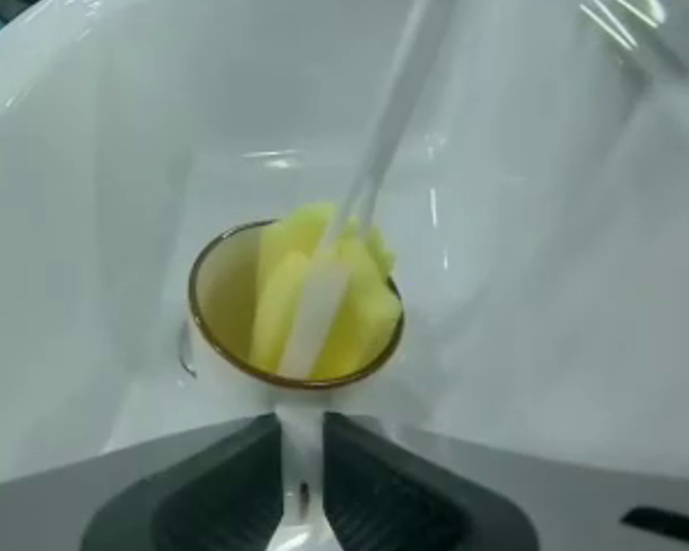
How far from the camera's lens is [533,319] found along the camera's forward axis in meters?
0.182

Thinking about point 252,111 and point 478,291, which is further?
point 252,111

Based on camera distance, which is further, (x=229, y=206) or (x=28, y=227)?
(x=229, y=206)

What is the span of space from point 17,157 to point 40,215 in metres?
0.038

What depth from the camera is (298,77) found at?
0.230 metres

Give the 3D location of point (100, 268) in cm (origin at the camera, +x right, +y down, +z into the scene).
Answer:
(-16.6, -0.3, 20.2)

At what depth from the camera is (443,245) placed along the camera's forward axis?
0.235 meters

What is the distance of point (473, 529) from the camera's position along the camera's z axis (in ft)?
0.180

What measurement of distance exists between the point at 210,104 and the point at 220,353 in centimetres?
22.8

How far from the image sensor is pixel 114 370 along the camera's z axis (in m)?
0.203

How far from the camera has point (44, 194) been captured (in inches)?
6.39

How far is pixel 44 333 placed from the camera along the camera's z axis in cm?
16.2

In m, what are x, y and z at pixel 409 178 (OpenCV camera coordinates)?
(0.049, -0.072, 0.254)

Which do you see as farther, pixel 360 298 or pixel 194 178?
pixel 194 178

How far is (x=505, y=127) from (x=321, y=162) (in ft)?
0.453

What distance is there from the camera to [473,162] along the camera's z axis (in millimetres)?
224

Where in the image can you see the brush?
(376, 144)

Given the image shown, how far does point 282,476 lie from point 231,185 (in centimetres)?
23.1
